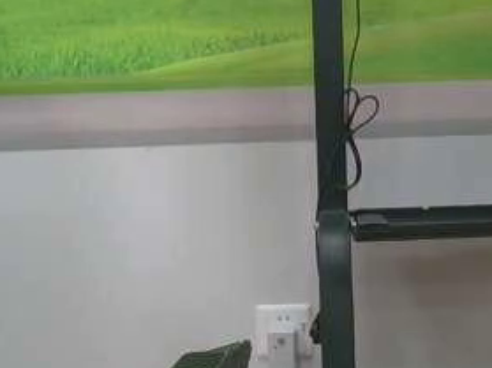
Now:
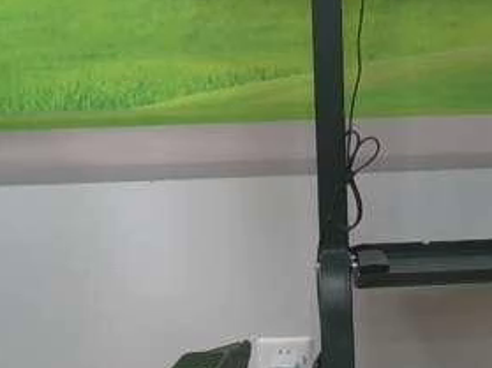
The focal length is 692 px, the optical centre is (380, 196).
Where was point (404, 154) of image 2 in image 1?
[404, 119]
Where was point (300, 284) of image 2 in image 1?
[299, 250]
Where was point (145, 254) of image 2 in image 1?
[143, 220]
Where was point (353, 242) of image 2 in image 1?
[352, 204]
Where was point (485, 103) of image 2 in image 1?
[485, 68]
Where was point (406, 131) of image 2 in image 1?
[405, 96]
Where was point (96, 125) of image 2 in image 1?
[94, 91]
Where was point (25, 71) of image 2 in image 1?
[23, 36]
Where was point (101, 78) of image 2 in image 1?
[99, 43]
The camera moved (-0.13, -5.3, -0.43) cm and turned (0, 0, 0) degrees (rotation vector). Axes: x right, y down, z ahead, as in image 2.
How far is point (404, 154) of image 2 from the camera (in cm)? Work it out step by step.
Same point in image 1: (404, 119)
Lens distortion: small
With the camera's turn undone = (404, 119) rotated by (0, 0, 0) degrees = (404, 119)
Disparity in y = 119 − 154 = -35 px
Pixels from centre = 119 − 196 = -77 px
Depth = (focal length × move down − pixels from centre × move ahead) ÷ disparity = (692 × (-5.3) − (-77) × (-0.43)) ÷ (-35) = (-3667.6 − 33.11) ÷ (-35) = -3700.71 ÷ (-35) = 105.7 cm
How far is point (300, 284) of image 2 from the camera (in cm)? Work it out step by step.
Same point in image 1: (299, 250)
Lens distortion: small
With the camera's turn undone = (299, 250) rotated by (0, 0, 0) degrees = (299, 250)
Disparity in y = 250 − 284 = -34 px
Pixels from centre = 250 − 196 = 54 px
Depth = (focal length × move down − pixels from centre × move ahead) ÷ disparity = (692 × (-5.3) − 54 × (-0.43)) ÷ (-34) = (-3667.6 − (-23.22)) ÷ (-34) = -3644.38 ÷ (-34) = 107.2 cm
